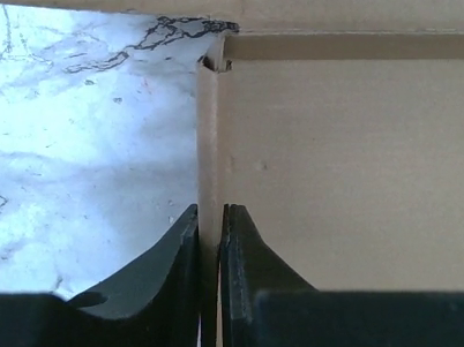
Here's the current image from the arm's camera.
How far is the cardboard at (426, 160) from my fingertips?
8.2 centimeters
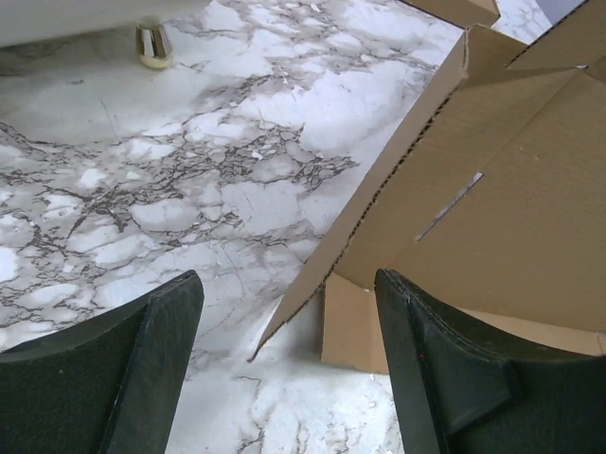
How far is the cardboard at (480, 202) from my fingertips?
10.8 centimeters
